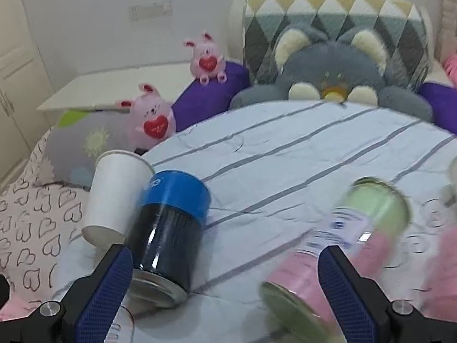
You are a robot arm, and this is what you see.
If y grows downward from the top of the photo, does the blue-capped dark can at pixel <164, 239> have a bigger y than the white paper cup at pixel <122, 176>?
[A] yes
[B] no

[A]

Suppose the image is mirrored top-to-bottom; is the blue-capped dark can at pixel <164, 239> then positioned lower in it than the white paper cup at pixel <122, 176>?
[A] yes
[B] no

[B]

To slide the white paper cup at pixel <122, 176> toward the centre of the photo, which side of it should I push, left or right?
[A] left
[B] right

[A]

